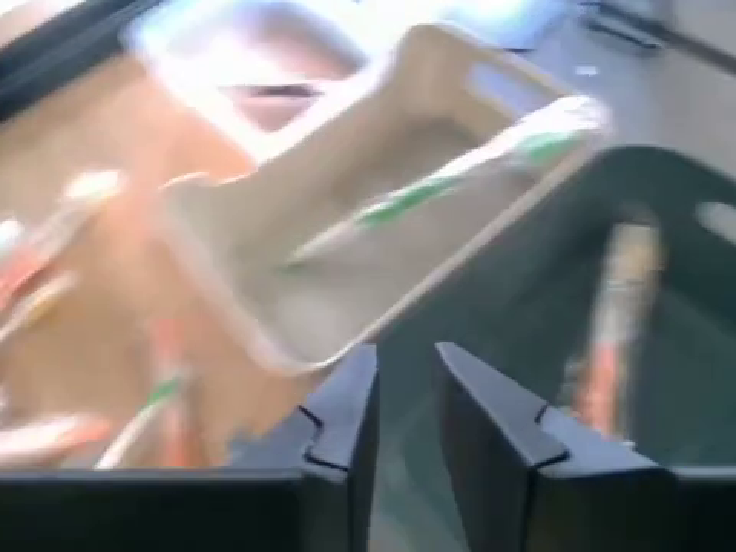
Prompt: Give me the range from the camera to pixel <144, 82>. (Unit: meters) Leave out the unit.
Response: 0.436

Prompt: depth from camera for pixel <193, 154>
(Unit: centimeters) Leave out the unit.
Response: 38.0

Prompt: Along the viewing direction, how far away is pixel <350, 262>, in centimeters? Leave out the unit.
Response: 30.9

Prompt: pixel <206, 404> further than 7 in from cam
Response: yes

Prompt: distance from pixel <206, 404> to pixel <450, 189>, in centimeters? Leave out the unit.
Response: 17.8

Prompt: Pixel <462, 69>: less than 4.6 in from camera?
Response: no

